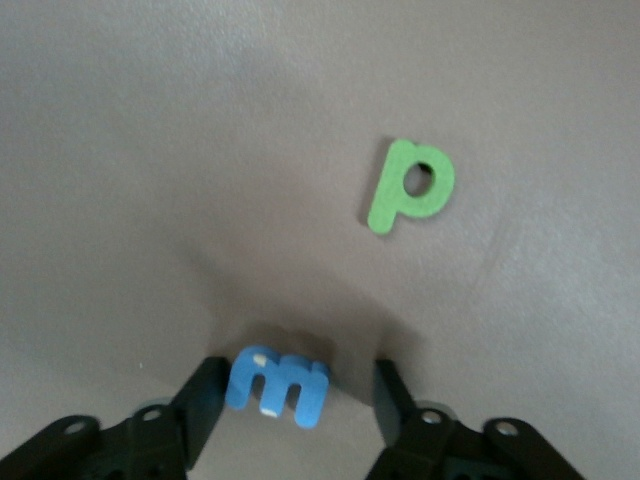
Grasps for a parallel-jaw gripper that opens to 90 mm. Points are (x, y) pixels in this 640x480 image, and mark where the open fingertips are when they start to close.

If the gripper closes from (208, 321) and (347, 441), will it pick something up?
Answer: Yes

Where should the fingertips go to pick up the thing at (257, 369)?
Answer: [[268, 434], [291, 327]]

